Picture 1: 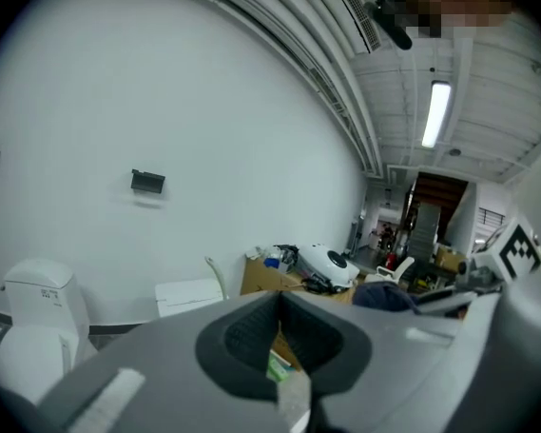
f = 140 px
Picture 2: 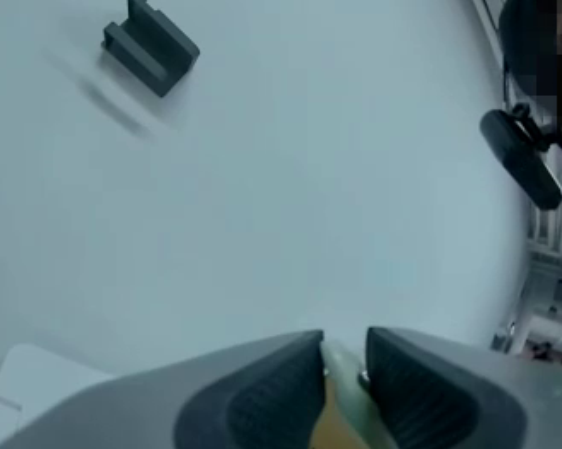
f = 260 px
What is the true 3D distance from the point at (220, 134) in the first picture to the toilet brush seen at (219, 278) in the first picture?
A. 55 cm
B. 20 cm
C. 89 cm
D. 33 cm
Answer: C
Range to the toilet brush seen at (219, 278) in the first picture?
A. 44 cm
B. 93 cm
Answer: A
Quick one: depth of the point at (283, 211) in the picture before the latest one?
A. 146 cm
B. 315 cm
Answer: A
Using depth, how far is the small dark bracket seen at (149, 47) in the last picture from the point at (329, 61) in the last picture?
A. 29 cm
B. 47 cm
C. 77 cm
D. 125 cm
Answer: B
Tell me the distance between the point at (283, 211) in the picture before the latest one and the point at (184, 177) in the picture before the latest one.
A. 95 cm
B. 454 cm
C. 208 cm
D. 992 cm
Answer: A
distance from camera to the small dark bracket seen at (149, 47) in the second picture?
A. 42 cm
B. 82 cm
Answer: A
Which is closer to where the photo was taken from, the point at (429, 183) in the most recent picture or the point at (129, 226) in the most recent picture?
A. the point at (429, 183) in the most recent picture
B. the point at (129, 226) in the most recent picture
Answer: B
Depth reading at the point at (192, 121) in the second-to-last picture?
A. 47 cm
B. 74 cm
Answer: B
